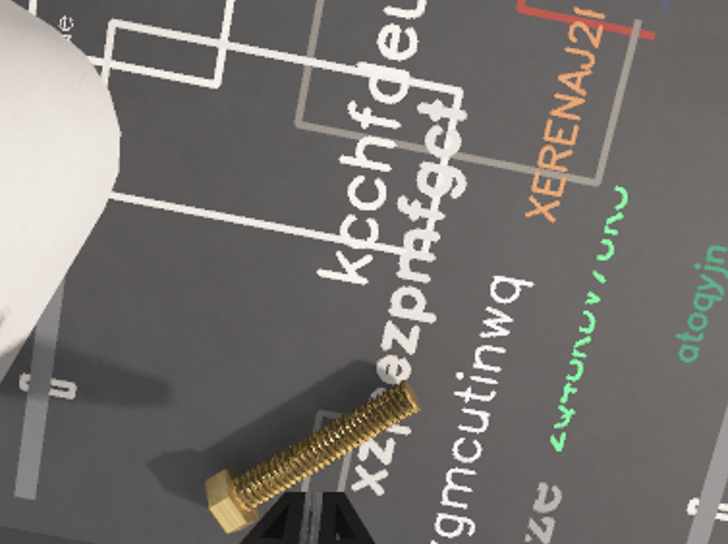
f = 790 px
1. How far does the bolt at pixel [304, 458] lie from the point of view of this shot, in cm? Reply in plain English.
Seen from the camera, the bolt at pixel [304, 458] lies at a depth of 17.7 cm.
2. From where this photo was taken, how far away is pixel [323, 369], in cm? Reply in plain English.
Pixel [323, 369] appears at a camera distance of 18.2 cm.
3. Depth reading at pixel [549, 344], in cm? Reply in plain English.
Along the camera's viewing axis, pixel [549, 344] is 18.0 cm out.
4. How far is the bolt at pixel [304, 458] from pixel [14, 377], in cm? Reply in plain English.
Taking depth into account, the bolt at pixel [304, 458] and pixel [14, 377] are 6.9 cm apart.
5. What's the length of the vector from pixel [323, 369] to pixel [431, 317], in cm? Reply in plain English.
Going straight from pixel [323, 369] to pixel [431, 317] covers 2.7 cm.
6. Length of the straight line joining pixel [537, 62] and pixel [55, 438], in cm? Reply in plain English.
Pixel [537, 62] and pixel [55, 438] sit about 13.8 cm from each other.
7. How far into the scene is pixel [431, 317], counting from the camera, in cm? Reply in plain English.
The range from the camera to pixel [431, 317] is 17.9 cm.
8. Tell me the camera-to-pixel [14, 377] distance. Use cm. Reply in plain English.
From where the picture was taken, pixel [14, 377] is about 18.2 cm away.
